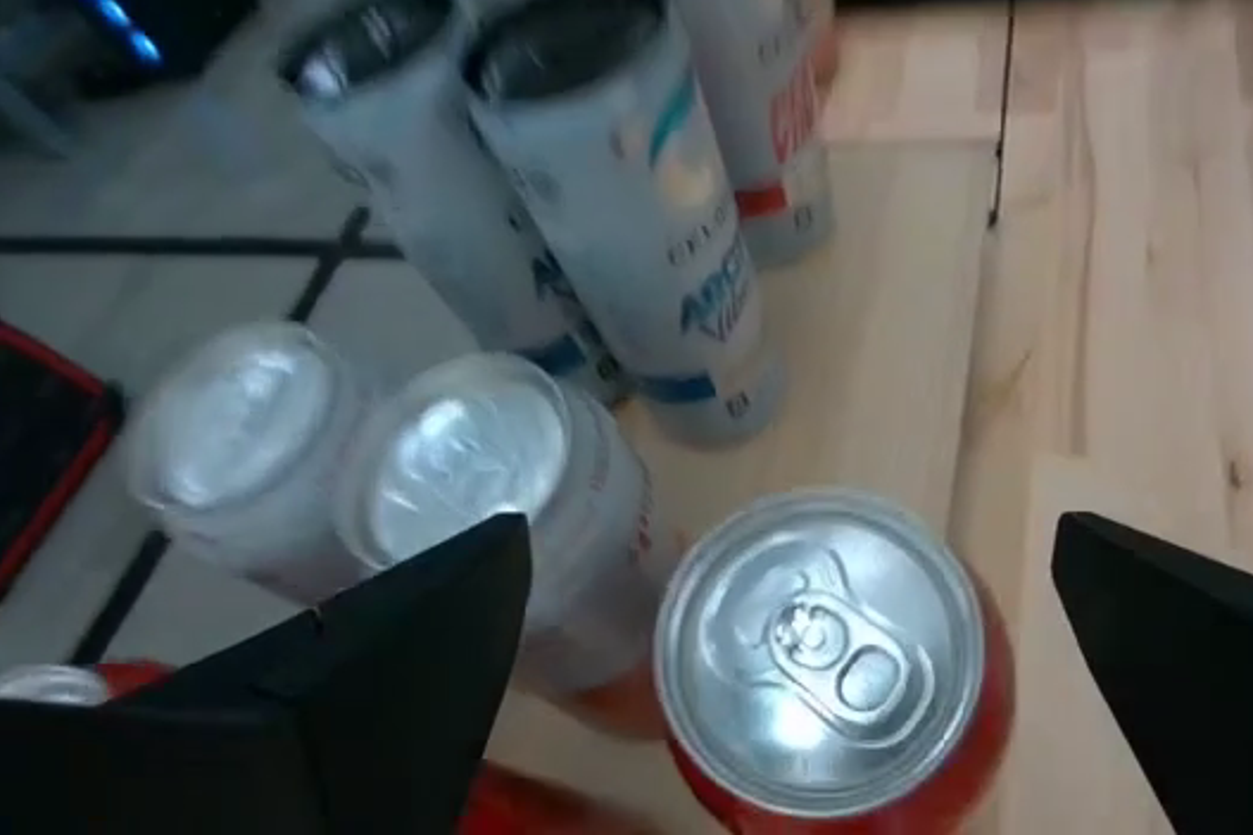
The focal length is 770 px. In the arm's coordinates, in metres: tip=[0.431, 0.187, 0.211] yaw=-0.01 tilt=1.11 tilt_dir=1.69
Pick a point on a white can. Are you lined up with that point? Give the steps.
White can: pixel (243, 427)
Where the gripper would land if lowered vertically: (827, 644)
Offset right in the image: about -0.135 m
Offset up in the image: about 0.064 m
Image right, in the arm's axes = (cos(yaw), sin(yaw)) = (cos(-0.01), sin(-0.01)) = (1.000, -0.010)
Image up, in the arm's axes = (-sin(yaw), cos(yaw)) = (0.010, 1.000)
Move = offset right * image right + offset up * image up = -0.135 * (1.000, -0.010) + 0.064 * (0.010, 1.000) = (-0.134, 0.065) m
Target = tip + move = (0.431, 0.187) + (-0.134, 0.065) = (0.297, 0.252) m
Distance to move = sqrt((-0.134)^2 + 0.065^2) = 0.149 m
Lined up (within 0.02 m)? 0.149 >= 0.02, so no
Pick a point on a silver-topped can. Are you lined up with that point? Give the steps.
Silver-topped can: pixel (590, 120)
Where the gripper would land if lowered vertically: (827, 644)
Offset right in the image: about -0.038 m
Offset up in the image: about 0.114 m
Image right, in the arm's axes = (cos(yaw), sin(yaw)) = (cos(-0.01), sin(-0.01)) = (1.000, -0.010)
Image up, in the arm's axes = (-sin(yaw), cos(yaw)) = (0.010, 1.000)
Move = offset right * image right + offset up * image up = -0.038 * (1.000, -0.010) + 0.114 * (0.010, 1.000) = (-0.037, 0.114) m
Target = tip + move = (0.431, 0.187) + (-0.037, 0.114) = (0.394, 0.301) m
Distance to move = sqrt((-0.037)^2 + 0.114^2) = 0.120 m
Lined up (within 0.02 m)? 0.120 >= 0.02, so no
